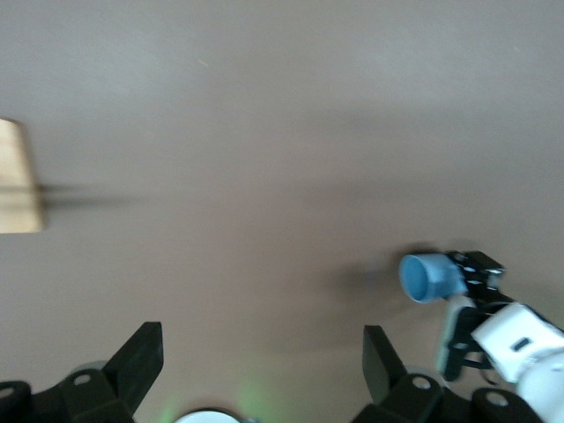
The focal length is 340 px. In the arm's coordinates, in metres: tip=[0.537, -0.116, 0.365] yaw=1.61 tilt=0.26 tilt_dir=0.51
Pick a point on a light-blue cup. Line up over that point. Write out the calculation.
Light-blue cup: at (429, 277)
Going straight down, the gripper lands at: (247, 179)
Error right in the image ~ 0.260 m
Error up in the image ~ -0.141 m
Image right, in the arm's axes = (cos(yaw), sin(yaw)) = (cos(1.61), sin(1.61)) = (-0.039, 0.999)
Image up, in the arm's axes = (-sin(yaw), cos(yaw)) = (-0.999, -0.039)
Move = error right * image right + error up * image up = 0.260 * (-0.039, 0.999) + (-0.141) * (-0.999, -0.039) = (0.131, 0.265) m
New position = tip + move = (0.537, -0.116) + (0.131, 0.265) = (0.668, 0.149) m
Distance to move = sqrt(0.131**2 + 0.265**2) = 0.296 m
Already lined up (within 0.02 m)? 0.296 >= 0.02, so no
